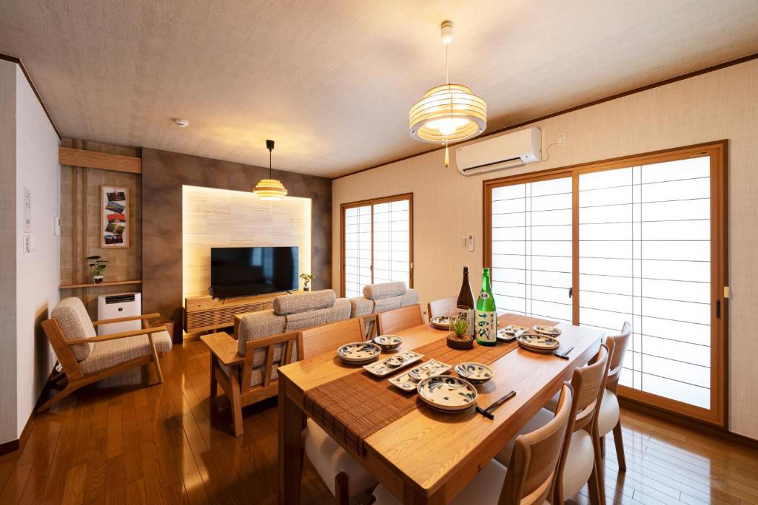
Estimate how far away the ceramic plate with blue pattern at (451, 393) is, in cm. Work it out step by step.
Edge pixels: (417, 392), (477, 392)
Actual span ≈ 22.8 cm
Span in pixels = 477 − 417 = 60 px
Focal length ≈ 310 px
Distance from the camera = focal length × actual span ÷ span in pixels = 310 × 22.8 ÷ 60 = 117.8 cm
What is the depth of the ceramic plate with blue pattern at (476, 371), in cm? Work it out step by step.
Edge pixels: (454, 367), (492, 377)
Actual span ≈ 17.2 cm
Span in pixels = √((492 − 454)² + (377 − 367)²) = 39 px
Distance from the camera = focal length × actual span ÷ span in pixels = 310 × 17.2 ÷ 39 = 136.7 cm
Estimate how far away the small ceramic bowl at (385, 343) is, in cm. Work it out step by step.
Edge pixels: (372, 340), (402, 340)
Actual span ≈ 16.7 cm
Span in pixels = 402 − 372 = 30 px
Distance from the camera = focal length × actual span ÷ span in pixels = 310 × 16.7 ÷ 30 = 172.6 cm
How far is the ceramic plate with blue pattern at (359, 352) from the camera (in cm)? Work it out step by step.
Edge pixels: (337, 353), (380, 353)
Actual span ≈ 22.3 cm
Span in pixels = 380 − 337 = 43 px
Distance from the camera = focal length × actual span ÷ span in pixels = 310 × 22.3 ÷ 43 = 160.8 cm
